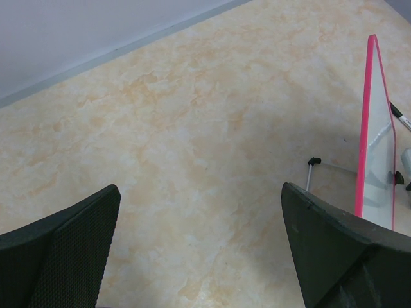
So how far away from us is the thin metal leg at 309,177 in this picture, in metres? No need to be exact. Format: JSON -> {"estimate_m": 0.52}
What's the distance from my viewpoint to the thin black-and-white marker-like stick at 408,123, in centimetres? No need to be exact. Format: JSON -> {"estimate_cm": 58}
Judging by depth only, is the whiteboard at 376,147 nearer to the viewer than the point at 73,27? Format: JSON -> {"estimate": true}
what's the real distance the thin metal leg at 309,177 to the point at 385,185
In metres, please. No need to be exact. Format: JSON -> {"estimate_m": 0.13}
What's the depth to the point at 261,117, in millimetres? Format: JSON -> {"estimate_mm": 558}
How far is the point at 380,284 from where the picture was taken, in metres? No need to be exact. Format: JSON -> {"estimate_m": 0.07}
